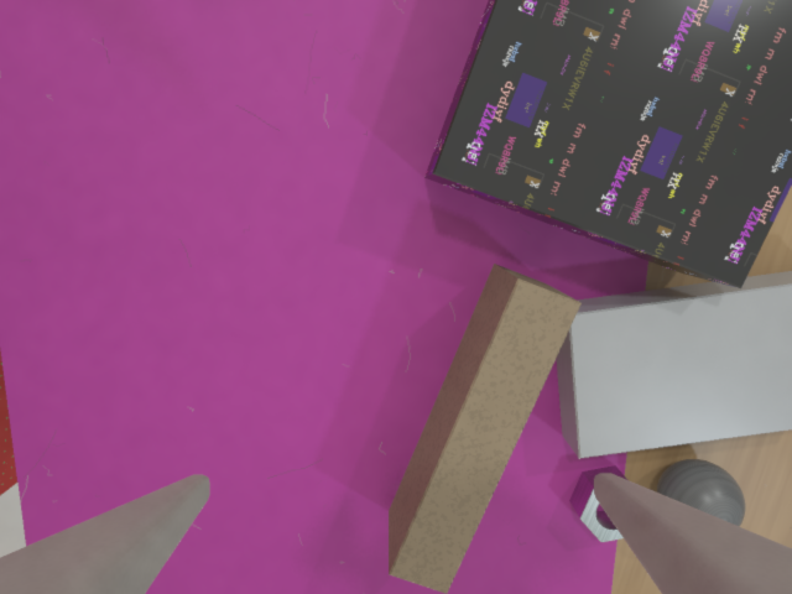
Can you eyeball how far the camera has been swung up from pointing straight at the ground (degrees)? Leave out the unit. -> 11
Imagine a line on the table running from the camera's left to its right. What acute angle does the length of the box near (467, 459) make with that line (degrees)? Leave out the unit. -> 69
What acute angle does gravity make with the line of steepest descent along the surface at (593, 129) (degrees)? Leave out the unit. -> 90
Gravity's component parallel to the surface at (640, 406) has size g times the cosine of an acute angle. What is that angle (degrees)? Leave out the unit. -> 90
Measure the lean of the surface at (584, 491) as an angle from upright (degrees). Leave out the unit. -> 1
